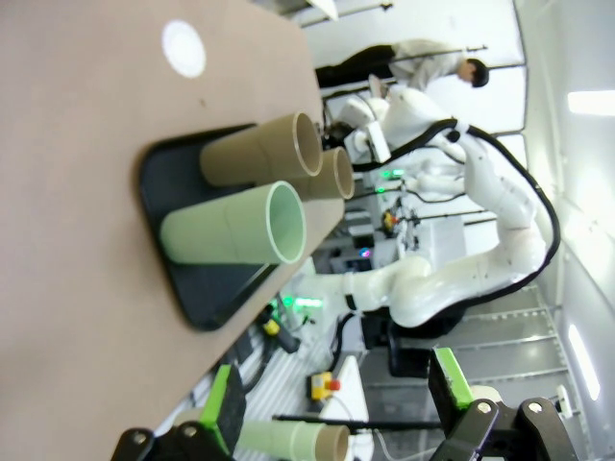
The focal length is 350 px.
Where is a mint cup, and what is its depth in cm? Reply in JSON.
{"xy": [253, 226], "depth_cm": 33.1}
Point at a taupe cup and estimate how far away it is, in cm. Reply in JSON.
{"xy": [279, 149], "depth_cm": 41.4}
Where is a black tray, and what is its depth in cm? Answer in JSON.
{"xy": [212, 292], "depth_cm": 48.3}
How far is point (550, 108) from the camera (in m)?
3.232
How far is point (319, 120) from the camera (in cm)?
95.4
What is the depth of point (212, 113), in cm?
51.5
